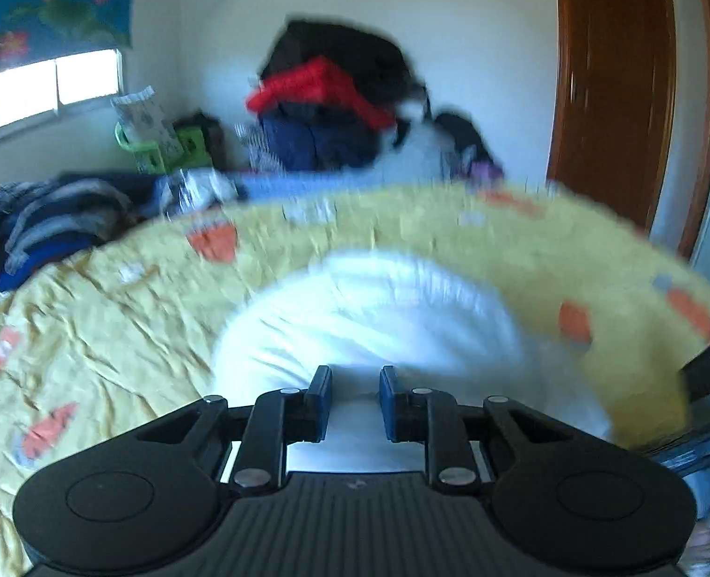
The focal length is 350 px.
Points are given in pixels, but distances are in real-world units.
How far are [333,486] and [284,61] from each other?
5.862ft

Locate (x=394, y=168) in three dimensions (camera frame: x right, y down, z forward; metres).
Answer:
(0.183, -0.559, 1.566)

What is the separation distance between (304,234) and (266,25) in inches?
84.54

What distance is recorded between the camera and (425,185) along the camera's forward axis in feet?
2.380

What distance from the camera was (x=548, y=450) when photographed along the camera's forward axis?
0.062 m

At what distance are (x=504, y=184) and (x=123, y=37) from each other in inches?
97.97

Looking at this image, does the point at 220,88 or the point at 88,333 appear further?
the point at 220,88

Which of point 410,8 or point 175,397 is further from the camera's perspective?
point 410,8

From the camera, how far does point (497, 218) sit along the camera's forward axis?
23.24 inches

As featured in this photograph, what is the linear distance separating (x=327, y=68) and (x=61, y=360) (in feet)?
4.755

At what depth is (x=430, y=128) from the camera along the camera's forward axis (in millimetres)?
1588

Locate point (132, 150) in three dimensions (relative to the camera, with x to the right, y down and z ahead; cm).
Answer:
(-125.4, -78.0, 157.4)

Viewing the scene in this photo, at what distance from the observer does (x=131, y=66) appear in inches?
65.30

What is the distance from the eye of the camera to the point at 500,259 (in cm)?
46.7

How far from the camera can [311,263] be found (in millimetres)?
458

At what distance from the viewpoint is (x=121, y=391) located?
270 millimetres

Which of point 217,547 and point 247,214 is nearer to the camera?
point 217,547

